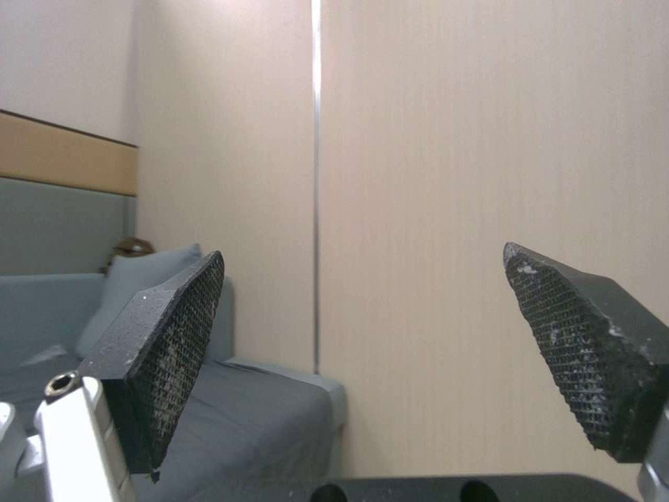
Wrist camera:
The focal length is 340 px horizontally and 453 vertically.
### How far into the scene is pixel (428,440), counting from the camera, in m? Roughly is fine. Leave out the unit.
1.04

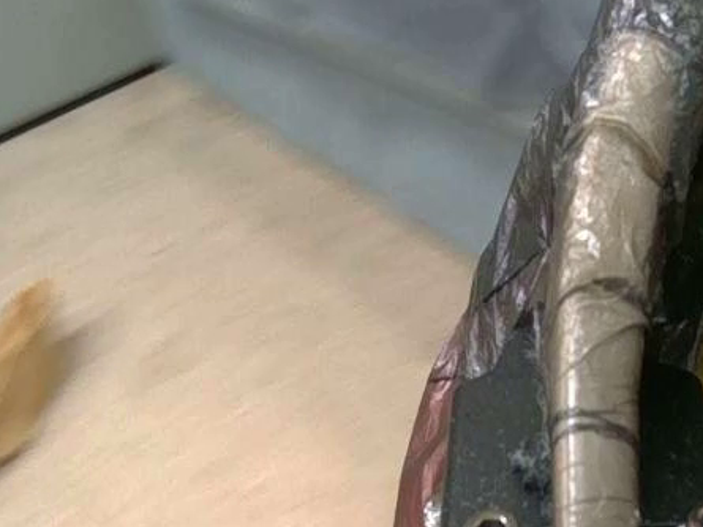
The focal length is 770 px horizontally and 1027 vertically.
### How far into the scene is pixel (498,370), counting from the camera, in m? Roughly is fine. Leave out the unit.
0.13

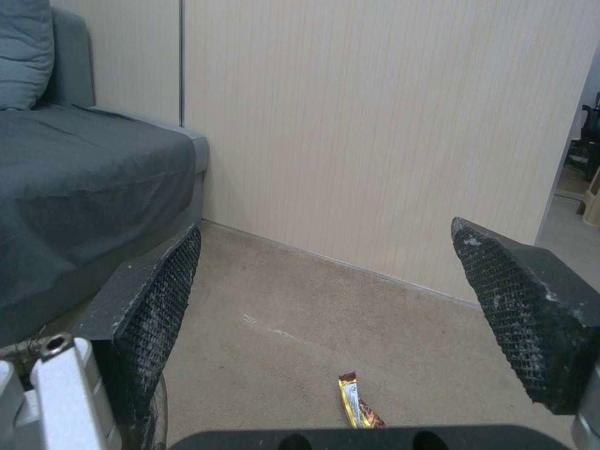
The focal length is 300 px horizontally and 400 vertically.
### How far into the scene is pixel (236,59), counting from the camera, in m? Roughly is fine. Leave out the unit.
1.11

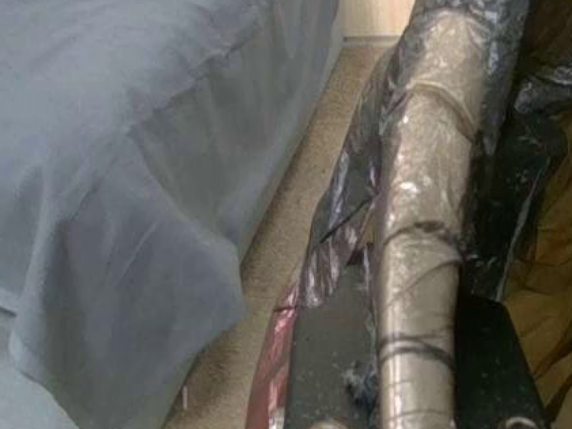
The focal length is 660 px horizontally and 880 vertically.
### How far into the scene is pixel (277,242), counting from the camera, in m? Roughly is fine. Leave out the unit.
0.86

